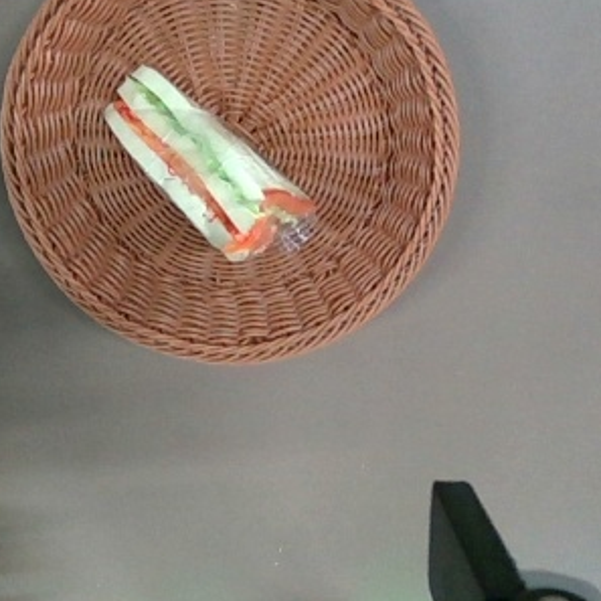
> If a gripper is opened to exactly fit the round reddish-brown basket seen at (361, 51) and then used on the sandwich, would the opening be too wide or too narrow?
[a] too wide
[b] too narrow
a
> Is it a mistake to try to cover the round reddish-brown basket seen at (361, 51) with a cloth cut exactly to the outline of the sandwich?
[a] yes
[b] no
a
